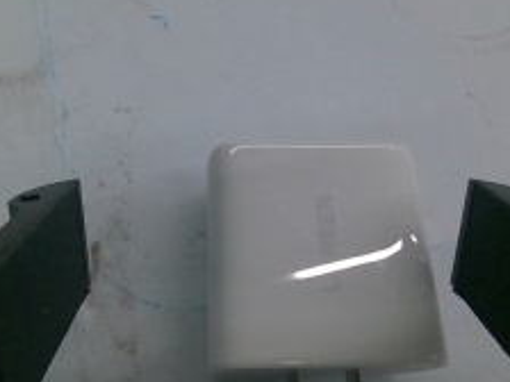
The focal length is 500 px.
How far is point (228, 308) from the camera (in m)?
0.10
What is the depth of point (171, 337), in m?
0.12
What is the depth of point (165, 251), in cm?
12.7
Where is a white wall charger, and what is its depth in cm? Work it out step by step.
Location: (322, 262)
Opposite edges: (208, 300), (436, 300)
Apparent size = 436 - 208 = 228 px
Real size ≈ 4.5 cm
Depth = focal length × real size / apparent size = 500 × 4.5 / 228 = 9.9 cm
